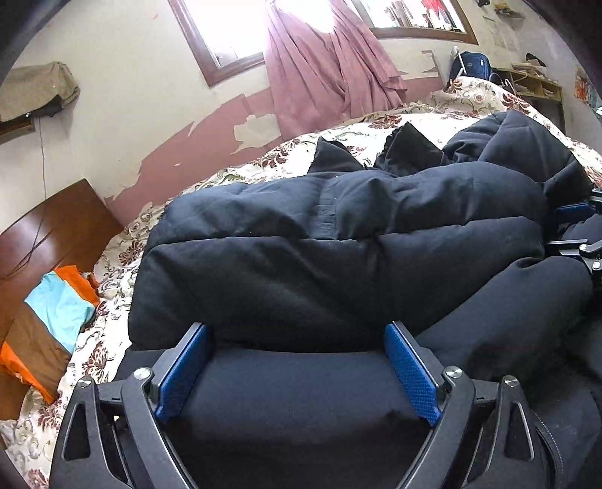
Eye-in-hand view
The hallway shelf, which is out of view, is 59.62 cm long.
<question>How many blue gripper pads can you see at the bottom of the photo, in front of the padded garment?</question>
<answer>There are two blue gripper pads there.</answer>
<question>Estimate the camera's range to the pink curtain seen at [323, 67]. (in millimeters) Tell me briefly.</question>
<answer>773 millimetres.</answer>
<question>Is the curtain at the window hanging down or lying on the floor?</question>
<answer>The curtain is hanging down.</answer>
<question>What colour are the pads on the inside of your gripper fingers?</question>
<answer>The pads on your gripper fingers are blue.</answer>
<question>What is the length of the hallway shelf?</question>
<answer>59.62 cm</answer>
